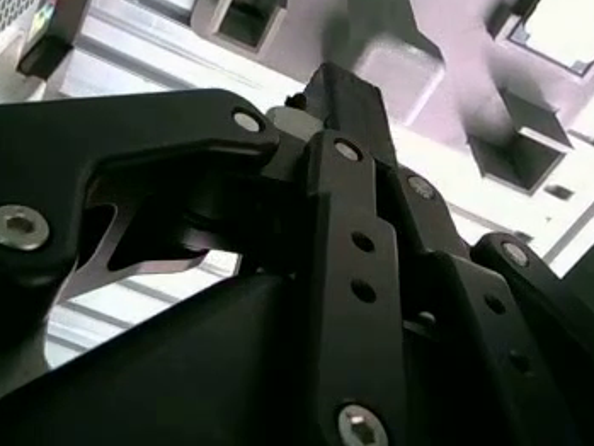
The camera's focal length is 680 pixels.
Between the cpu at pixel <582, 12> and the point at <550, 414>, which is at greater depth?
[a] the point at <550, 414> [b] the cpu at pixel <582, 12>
[b]

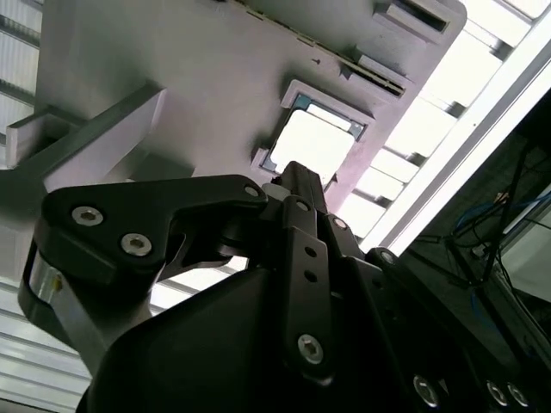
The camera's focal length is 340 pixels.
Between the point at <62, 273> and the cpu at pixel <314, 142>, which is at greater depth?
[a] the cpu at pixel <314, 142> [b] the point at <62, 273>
[a]

